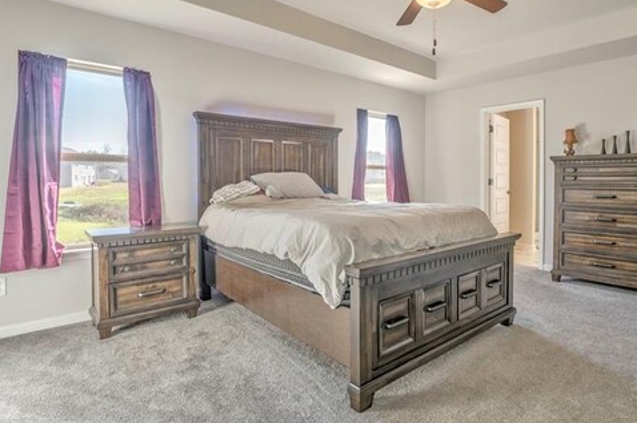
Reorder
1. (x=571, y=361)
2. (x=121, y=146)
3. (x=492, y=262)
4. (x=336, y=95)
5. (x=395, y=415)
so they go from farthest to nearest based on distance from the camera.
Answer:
(x=336, y=95) → (x=121, y=146) → (x=492, y=262) → (x=571, y=361) → (x=395, y=415)

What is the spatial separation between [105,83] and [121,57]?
0.26 meters

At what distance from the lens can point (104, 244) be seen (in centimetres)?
291

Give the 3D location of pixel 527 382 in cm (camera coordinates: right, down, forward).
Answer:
(116, 95, 209)

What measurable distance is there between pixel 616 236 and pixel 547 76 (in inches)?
82.4

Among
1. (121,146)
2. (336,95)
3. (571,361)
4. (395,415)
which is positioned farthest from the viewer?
(336,95)

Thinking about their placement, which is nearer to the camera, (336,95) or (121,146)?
(121,146)

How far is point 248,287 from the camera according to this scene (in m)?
3.00

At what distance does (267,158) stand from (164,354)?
2188 millimetres

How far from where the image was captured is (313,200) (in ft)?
12.4

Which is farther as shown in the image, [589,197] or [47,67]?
[589,197]

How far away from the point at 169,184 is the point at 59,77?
1145mm

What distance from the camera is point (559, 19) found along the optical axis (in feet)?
11.9

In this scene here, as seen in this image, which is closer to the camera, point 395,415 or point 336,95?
point 395,415

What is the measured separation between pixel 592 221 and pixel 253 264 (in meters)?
3.44

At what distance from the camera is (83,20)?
3279mm

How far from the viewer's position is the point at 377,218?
7.34 ft

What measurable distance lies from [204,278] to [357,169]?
2.39m

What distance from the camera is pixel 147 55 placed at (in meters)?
3.57

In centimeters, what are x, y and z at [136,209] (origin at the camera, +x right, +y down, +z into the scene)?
(-155, -2, 355)

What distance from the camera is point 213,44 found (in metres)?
3.94

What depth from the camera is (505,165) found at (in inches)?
227

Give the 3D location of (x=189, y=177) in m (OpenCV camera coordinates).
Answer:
(-1.21, -0.33, 3.87)
